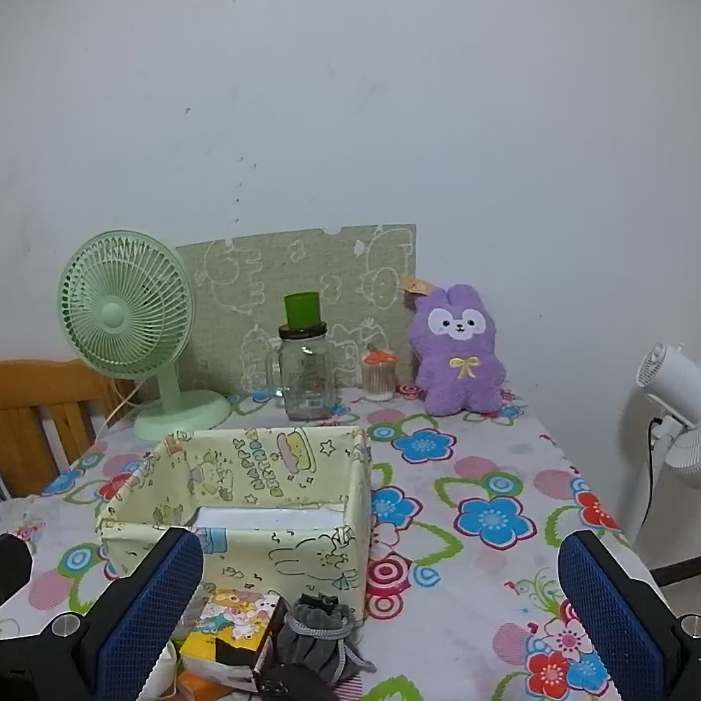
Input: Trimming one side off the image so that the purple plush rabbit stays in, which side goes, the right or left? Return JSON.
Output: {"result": "left"}
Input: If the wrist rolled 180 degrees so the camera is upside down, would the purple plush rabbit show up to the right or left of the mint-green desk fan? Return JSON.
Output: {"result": "left"}
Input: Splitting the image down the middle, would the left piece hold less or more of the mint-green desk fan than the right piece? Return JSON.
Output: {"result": "more"}
